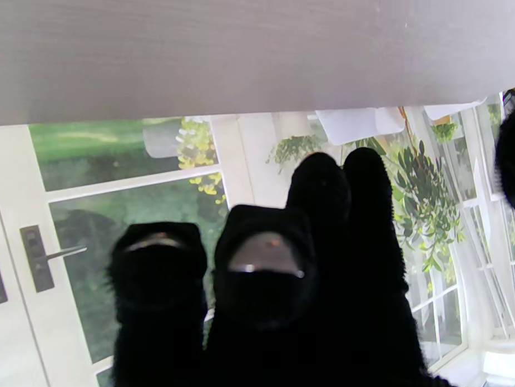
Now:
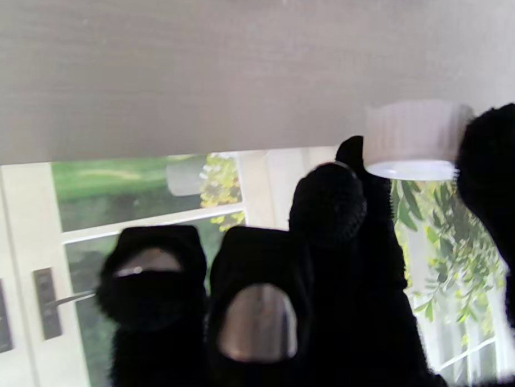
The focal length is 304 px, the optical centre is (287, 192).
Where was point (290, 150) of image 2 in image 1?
[261, 115]
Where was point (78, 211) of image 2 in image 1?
[60, 171]
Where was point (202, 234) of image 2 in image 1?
[182, 195]
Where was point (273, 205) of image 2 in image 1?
[248, 167]
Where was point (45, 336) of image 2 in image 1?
[38, 289]
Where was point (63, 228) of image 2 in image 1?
[46, 188]
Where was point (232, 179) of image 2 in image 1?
[207, 142]
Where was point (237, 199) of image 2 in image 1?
[213, 161]
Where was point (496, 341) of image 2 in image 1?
[458, 288]
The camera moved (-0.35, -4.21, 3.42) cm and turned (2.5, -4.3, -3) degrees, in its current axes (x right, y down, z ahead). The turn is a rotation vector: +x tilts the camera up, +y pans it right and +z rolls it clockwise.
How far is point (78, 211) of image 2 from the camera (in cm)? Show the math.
In image 1: (60, 171)
Lens distortion: small
Without the rotation = (60, 171) rotated by (-2.5, 4.3, 3) degrees = (95, 174)
Parallax in y = 174 - 211 = -37 px
Pixels from centre = 174 - 192 = -18 px
Depth = (focal length * move down - pixels from centre * move ahead) / parallax = (304 * (-4.21) - (-18) * 3.42) / (-37) = (-1279.84 - (-61.56)) / (-37) = -1218.28 / (-37) = 32.9 cm
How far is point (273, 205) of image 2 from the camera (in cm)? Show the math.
In image 1: (248, 167)
Lens distortion: small
Without the rotation = (248, 167) rotated by (-2.5, 4.3, 3) degrees = (272, 179)
Parallax in y = 179 - 205 = -26 px
Pixels from centre = 179 - 192 = -13 px
Depth = (focal length * move down - pixels from centre * move ahead) / parallax = (304 * (-4.21) - (-13) * 3.42) / (-26) = (-1279.84 - (-44.46)) / (-26) = -1235.38 / (-26) = 47.5 cm
